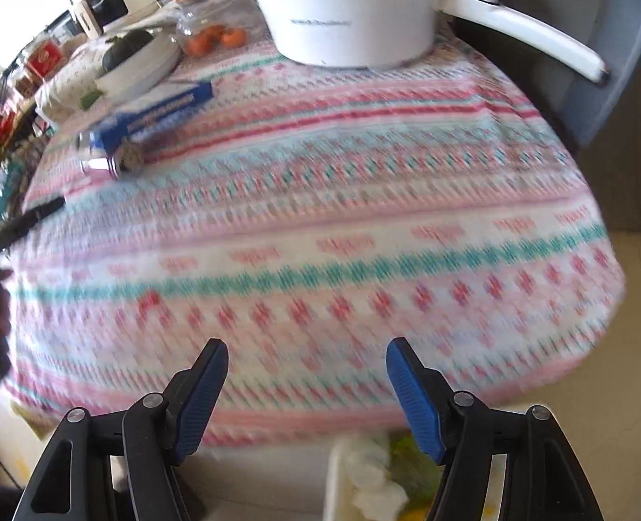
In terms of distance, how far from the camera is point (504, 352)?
155mm

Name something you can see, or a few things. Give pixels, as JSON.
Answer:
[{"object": "white bin", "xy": [339, 491]}]

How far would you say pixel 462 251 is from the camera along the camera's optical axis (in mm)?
190

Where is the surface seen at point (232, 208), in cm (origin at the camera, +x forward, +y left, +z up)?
(23.3, 7.5, 4.4)

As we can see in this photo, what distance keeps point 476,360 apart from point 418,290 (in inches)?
2.47

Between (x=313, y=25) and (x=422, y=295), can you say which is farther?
(x=313, y=25)

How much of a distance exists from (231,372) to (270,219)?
120 millimetres

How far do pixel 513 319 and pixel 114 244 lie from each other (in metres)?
0.36

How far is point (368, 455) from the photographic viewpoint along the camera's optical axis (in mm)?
150

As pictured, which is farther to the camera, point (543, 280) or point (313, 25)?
point (313, 25)

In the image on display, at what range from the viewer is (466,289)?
0.18 meters

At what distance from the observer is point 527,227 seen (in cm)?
18.6

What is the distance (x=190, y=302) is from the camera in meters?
0.21

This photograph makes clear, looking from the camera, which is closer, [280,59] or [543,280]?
[543,280]

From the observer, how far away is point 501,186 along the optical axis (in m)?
0.20

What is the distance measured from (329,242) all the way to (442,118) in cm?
17.0

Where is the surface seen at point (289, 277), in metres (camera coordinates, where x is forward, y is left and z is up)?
(0.204, 0.022, -0.012)

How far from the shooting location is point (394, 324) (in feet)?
0.59
